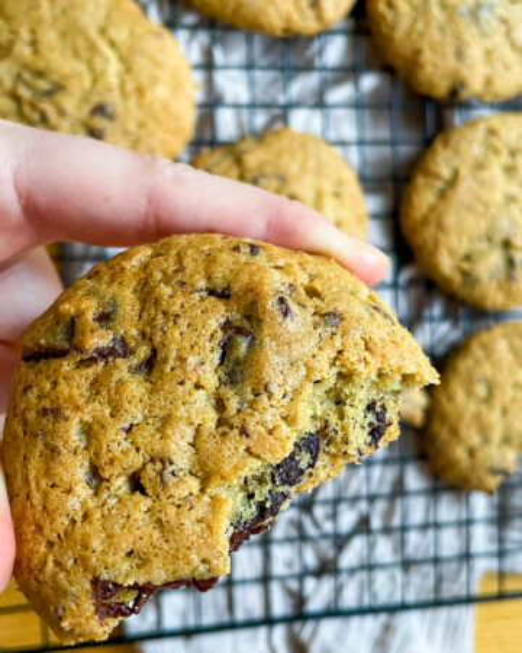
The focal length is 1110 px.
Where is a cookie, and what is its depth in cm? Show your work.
Position in the image: (295, 173)
Endpoints: (209, 150), (363, 200)
Span in pixels = sqrt((363 - 209)^2 + (200 - 150)^2) = 162 px
Physical span ≈ 6.3 cm
Distance = focal length * physical span / span in pixels = 1110 * 6.3 / 162 = 43.2 cm
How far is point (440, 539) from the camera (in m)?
0.465
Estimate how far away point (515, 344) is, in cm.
45.1
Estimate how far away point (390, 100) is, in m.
0.459
